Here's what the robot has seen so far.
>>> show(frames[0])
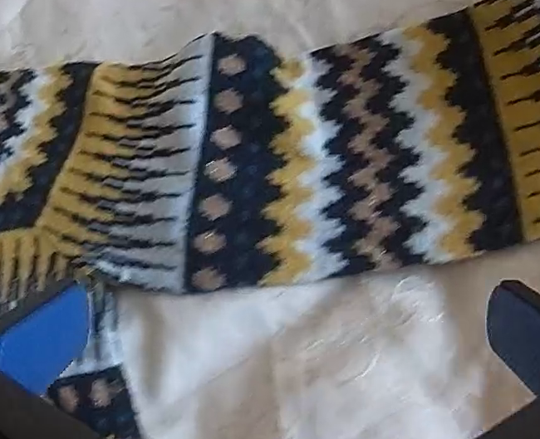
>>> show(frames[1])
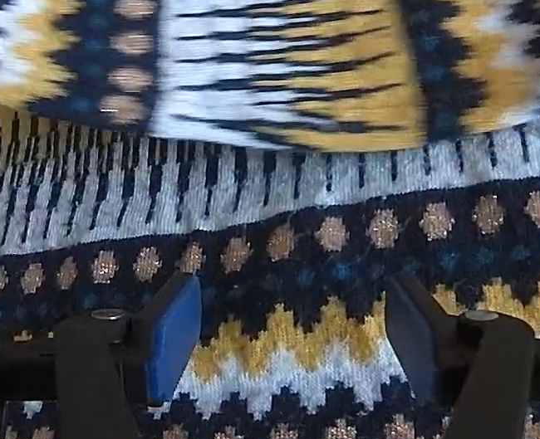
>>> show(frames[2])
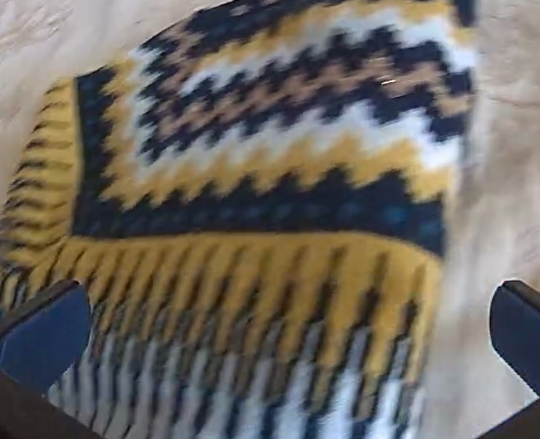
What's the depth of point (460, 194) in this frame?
230 mm.
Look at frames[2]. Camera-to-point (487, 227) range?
215 mm.
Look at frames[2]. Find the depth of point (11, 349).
95 mm.
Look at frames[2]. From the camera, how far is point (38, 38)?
442 mm.
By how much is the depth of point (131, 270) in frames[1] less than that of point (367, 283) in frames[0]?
41 mm.
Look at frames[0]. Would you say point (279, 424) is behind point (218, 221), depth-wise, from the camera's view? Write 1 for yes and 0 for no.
0
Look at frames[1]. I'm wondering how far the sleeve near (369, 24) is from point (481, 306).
105 mm.
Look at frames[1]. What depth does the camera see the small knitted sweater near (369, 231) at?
201 mm.
